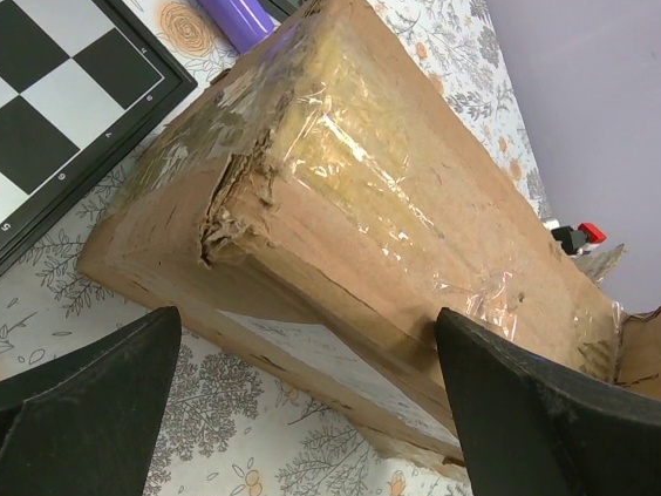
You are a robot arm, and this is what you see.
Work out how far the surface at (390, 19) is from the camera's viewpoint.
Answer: Approximately 0.484 m.
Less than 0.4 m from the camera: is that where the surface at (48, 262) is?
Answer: yes
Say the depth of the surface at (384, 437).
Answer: Depth: 0.301 m.
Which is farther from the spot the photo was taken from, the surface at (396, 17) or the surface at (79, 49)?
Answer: My answer is the surface at (396, 17).
